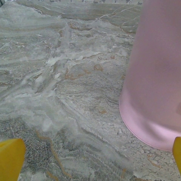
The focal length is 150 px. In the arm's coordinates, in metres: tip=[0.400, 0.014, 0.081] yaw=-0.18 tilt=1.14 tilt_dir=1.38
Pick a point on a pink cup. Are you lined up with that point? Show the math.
Pink cup: at (169, 72)
Where the gripper would land if lowered vertically: (96, 169)
Error right in the picture ≈ 0.042 m
Error up in the picture ≈ 0.031 m
Picture right, in the arm's axes = (cos(yaw), sin(yaw)) = (cos(-0.18), sin(-0.18)) = (0.984, -0.179)
Picture up, in the arm's axes = (-sin(yaw), cos(yaw)) = (0.179, 0.984)
Move = error right · picture right + error up · picture up = 0.042 · (0.984, -0.179) + 0.031 · (0.179, 0.984) = (0.047, 0.023) m
Target = tip + move = (0.400, 0.014) + (0.047, 0.023) = (0.447, 0.037) m
Length of the move = √(0.047² + 0.023²) = 0.052 m
Lined up (within 0.02 m)? 0.052 ≥ 0.02, so no
